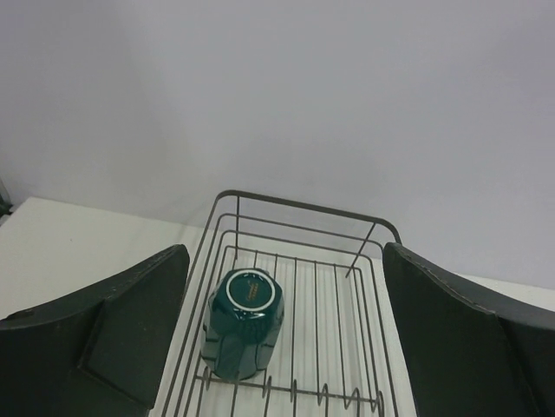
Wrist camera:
How far is the spot at (177, 120) from me, looking through this camera, in centimeters? 43 cm.
nearer the camera? the spot at (117, 145) or the spot at (155, 343) The spot at (155, 343).
Measured from the camera, is the spot at (153, 362) farther than the spot at (480, 86)? Reply YES or NO. NO.
Guess how far the spot at (230, 187) is from the lens. Report lengths in centimeters. 50 cm.
